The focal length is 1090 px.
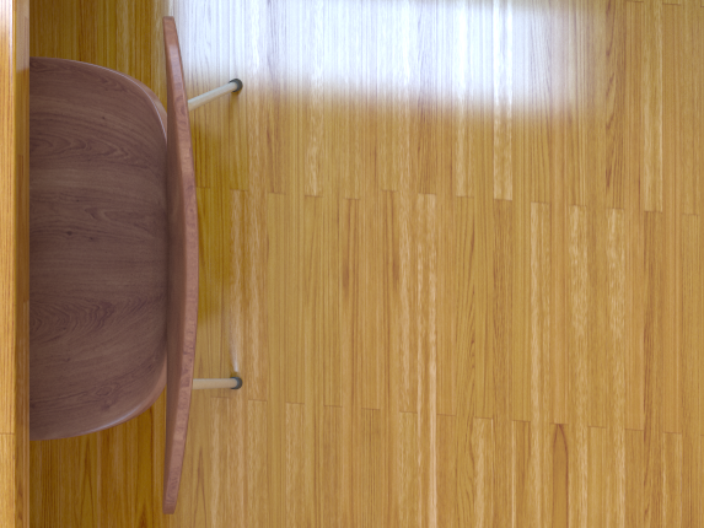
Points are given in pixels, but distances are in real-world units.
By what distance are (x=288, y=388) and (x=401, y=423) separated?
16 cm

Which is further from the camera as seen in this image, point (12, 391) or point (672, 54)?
point (672, 54)

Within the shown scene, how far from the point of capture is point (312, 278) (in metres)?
1.51

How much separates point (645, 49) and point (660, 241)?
265 mm

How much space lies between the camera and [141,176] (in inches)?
43.8

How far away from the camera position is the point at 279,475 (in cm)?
152

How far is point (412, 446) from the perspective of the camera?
1.53 m

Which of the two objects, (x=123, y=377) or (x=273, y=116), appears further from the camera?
(x=273, y=116)

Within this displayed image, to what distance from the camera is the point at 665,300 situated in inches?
60.4

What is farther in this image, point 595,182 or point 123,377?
point 595,182

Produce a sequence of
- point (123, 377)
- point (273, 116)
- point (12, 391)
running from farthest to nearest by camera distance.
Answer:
1. point (273, 116)
2. point (123, 377)
3. point (12, 391)

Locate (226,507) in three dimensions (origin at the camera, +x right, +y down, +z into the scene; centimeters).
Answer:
(-17, 34, 152)

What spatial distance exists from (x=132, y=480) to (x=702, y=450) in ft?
2.59

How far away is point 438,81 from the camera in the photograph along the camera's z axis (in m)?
1.50

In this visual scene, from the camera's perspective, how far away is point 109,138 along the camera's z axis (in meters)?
1.11

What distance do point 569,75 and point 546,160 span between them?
4.8 inches

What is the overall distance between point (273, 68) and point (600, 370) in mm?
615

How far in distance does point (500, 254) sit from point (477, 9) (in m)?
0.34

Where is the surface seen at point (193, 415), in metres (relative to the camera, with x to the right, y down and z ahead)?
(-0.22, 0.21, 1.51)

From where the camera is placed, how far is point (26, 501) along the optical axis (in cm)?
94

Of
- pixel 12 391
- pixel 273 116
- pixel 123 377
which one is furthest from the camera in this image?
pixel 273 116

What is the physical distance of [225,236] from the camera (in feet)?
4.92

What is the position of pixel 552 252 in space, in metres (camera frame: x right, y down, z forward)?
(0.28, -0.02, 1.52)
